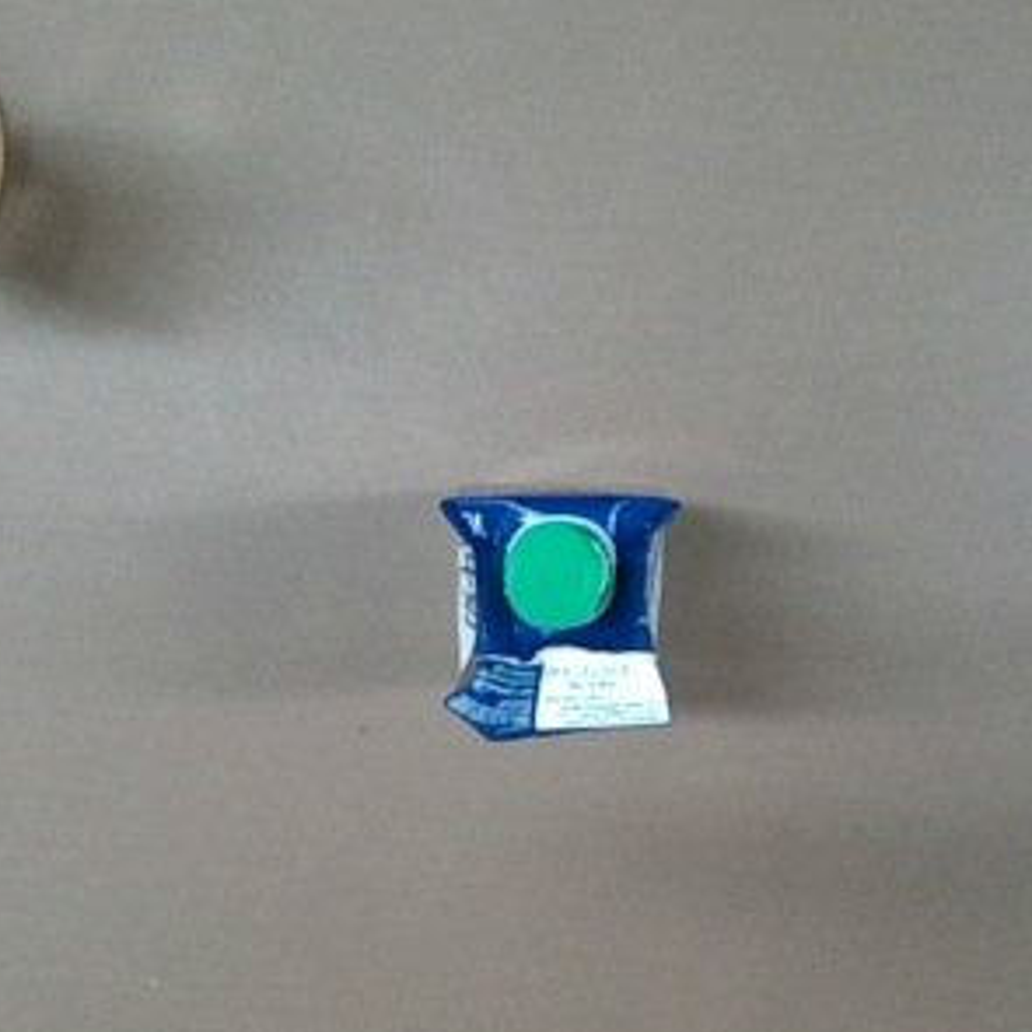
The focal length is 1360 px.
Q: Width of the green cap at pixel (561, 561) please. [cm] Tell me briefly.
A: 3.1 centimeters or so.
